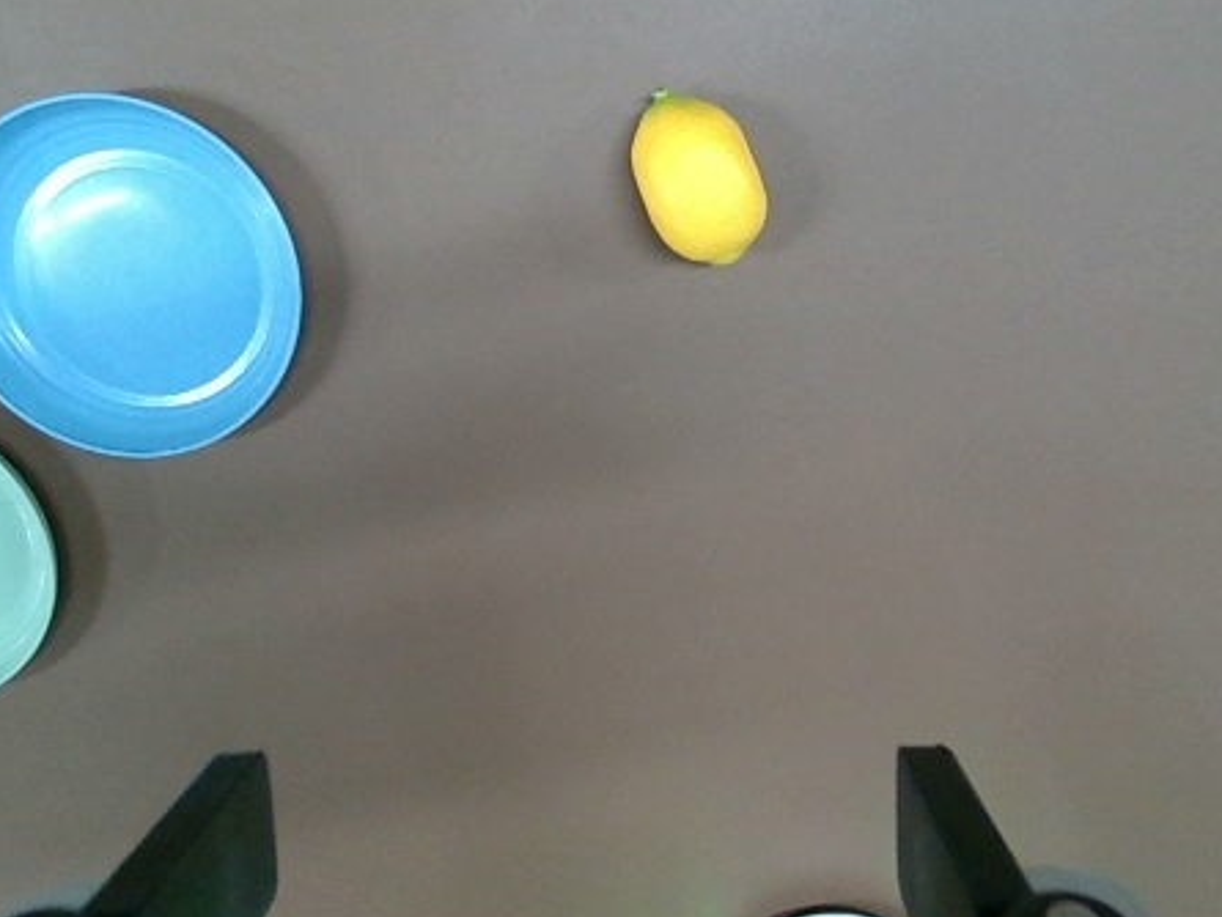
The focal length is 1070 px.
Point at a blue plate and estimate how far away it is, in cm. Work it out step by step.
Location: (116, 278)
Edge pixels: (116, 94), (116, 454)
Apparent size = 454 - 94 = 360 px
Real size: about 19.5 cm
Depth = focal length * real size / apparent size = 1070 * 19.5 / 360 = 58.0 cm
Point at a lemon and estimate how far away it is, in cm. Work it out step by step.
Location: (696, 174)
Edge pixels: (663, 92), (732, 263)
Apparent size = sqrt((732 - 663)^2 + (263 - 92)^2) = 184 px
Real size: about 9.0 cm
Depth = focal length * real size / apparent size = 1070 * 9.0 / 184 = 52.3 cm
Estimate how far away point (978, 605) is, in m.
0.627
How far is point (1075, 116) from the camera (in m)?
0.554
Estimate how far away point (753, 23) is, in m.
0.545
